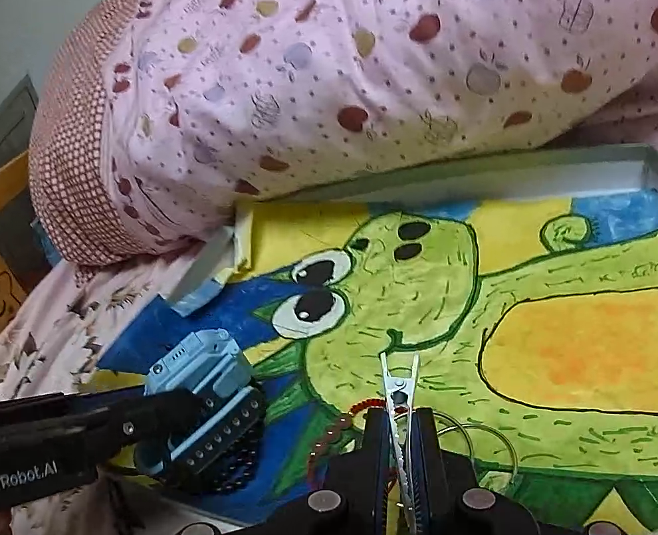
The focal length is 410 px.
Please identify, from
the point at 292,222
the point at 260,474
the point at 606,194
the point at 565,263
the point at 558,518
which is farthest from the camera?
the point at 292,222

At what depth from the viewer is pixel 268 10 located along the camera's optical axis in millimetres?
264

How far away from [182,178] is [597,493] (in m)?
0.318

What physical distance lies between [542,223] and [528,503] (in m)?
0.180

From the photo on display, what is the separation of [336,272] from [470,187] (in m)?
0.115

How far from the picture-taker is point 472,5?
0.171 metres

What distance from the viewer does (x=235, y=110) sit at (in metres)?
0.253

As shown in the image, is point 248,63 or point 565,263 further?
point 248,63

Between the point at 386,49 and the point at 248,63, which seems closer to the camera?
the point at 386,49

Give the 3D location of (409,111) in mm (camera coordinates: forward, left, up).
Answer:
(218, -43, 90)

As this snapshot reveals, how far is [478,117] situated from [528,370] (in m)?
0.142

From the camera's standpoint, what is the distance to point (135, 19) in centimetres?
34.1

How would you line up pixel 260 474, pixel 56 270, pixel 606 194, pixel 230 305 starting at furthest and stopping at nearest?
pixel 56 270 → pixel 230 305 → pixel 606 194 → pixel 260 474

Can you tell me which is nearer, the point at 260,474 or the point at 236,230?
the point at 260,474

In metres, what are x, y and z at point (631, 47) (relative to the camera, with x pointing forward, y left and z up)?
(0.150, -0.151, 0.126)

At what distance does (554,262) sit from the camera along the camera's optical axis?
209 millimetres

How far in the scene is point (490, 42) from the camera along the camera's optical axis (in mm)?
177

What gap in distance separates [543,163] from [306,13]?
0.630ft

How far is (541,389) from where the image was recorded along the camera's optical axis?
0.509 ft

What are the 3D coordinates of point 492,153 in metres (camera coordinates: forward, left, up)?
(0.260, -0.110, 0.082)

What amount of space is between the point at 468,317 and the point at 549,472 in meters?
0.097

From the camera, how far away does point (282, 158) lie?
26.5 centimetres

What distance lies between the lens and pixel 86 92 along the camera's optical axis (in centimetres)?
35.6
